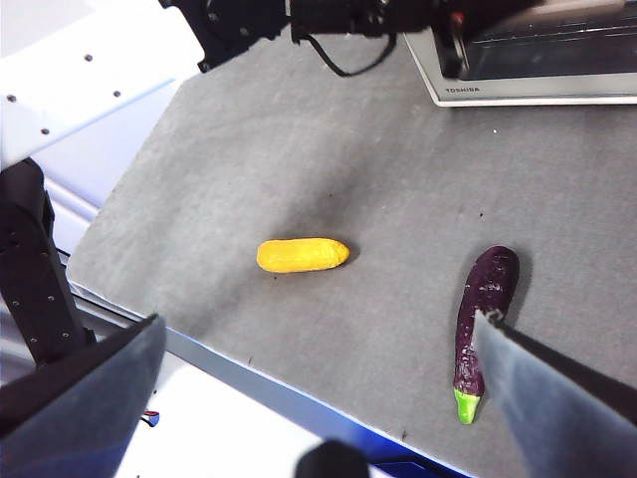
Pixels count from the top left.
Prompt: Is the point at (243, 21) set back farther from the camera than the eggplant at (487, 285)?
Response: Nope.

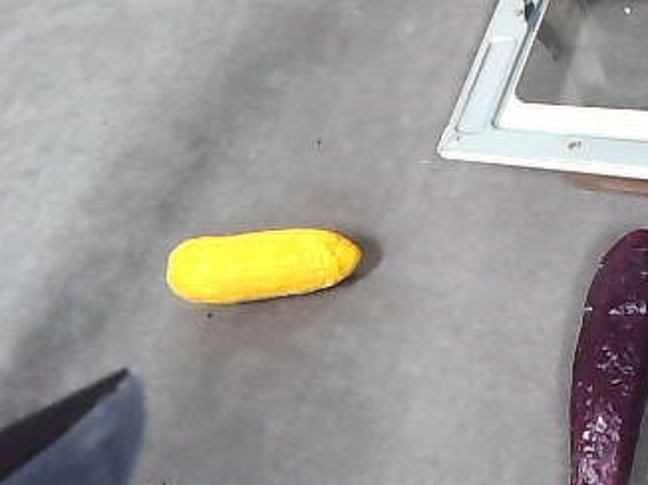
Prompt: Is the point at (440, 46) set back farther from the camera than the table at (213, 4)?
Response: Nope.

